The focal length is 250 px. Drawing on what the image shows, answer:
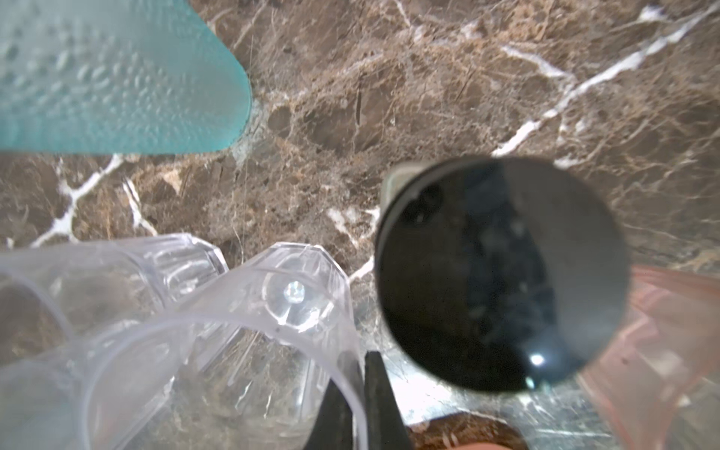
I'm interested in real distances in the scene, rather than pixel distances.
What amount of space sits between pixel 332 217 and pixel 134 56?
0.105 meters

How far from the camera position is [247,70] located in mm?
154

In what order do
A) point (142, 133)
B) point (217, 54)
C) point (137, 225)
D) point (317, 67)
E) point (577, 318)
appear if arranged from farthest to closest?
point (137, 225) > point (317, 67) > point (217, 54) > point (142, 133) > point (577, 318)

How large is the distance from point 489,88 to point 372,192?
8.1 cm

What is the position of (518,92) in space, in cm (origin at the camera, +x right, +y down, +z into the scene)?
(8.3, -6.4, 13.2)

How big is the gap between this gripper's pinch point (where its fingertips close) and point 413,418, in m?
0.107

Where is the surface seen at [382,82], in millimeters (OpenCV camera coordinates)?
(13, -74, 142)

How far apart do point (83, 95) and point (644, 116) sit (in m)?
0.227

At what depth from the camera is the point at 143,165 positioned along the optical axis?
6.83 inches

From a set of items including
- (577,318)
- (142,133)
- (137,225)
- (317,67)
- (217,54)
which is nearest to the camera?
(577,318)

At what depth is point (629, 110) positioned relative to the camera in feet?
0.412

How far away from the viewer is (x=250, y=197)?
16.4 centimetres

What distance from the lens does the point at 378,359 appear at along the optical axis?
3.50 inches

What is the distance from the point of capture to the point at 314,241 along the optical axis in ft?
0.529

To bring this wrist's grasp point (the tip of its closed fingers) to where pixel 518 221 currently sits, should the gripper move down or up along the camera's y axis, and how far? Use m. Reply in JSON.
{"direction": "up", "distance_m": 0.051}

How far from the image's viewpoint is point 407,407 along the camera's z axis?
0.544 ft

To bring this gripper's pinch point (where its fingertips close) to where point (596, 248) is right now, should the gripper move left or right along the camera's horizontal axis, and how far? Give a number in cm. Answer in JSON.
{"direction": "right", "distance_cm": 3.8}

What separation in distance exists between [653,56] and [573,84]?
35mm

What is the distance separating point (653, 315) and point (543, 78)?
0.435 feet

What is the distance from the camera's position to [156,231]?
179mm

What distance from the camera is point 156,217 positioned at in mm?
177

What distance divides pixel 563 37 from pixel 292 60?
14.3 centimetres

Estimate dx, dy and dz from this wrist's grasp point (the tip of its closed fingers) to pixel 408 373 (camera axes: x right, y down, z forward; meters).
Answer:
(0.033, 0.040, 0.068)

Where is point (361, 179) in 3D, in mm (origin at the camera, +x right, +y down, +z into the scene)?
(1, -24, 151)

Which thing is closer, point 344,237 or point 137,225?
point 344,237

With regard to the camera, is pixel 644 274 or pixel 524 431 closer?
pixel 644 274

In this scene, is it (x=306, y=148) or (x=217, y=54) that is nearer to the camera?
(x=217, y=54)
